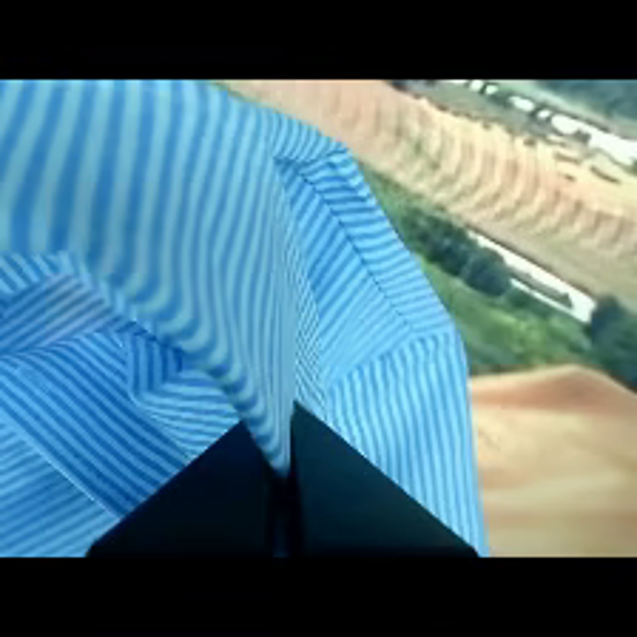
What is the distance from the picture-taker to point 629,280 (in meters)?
0.228

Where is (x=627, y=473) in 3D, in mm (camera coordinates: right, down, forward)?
(132, 45, 247)

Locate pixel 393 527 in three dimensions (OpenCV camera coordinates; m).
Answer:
(0.013, 0.019, 0.070)

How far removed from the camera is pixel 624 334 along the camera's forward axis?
9.18 inches

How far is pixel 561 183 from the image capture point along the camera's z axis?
22.3 cm

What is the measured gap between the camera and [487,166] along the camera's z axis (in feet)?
0.737

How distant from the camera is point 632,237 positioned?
22.4 centimetres

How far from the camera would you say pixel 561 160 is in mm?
221

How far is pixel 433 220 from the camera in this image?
0.231 metres

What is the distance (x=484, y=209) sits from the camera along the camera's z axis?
0.228 meters

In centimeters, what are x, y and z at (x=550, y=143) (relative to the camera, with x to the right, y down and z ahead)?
(9.2, -7.1, 22.0)

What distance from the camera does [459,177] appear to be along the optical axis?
226 mm
